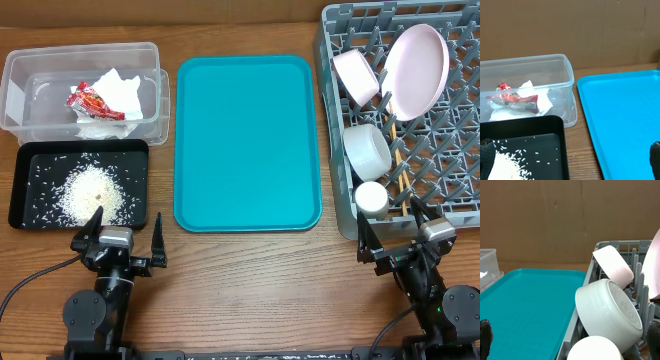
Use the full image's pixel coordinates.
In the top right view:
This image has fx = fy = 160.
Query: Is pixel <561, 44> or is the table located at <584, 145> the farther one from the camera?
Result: In terms of distance to the camera, between pixel <561, 44> and the table located at <584, 145> the larger belongs to pixel <561, 44>.
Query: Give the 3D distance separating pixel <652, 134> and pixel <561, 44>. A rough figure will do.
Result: The straight-line distance between pixel <652, 134> and pixel <561, 44> is 0.41 m.
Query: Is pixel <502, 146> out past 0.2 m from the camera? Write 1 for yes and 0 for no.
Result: 1
